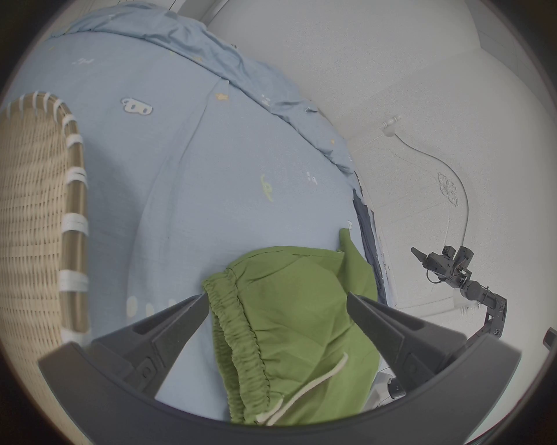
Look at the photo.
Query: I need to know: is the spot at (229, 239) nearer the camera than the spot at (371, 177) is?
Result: Yes.
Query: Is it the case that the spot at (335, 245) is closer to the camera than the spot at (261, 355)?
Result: No.
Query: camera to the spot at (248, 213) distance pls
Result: ~20.2 centimetres.
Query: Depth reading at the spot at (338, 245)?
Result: ~37.6 centimetres.
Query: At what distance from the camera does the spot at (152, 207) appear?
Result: ~11.7 centimetres.
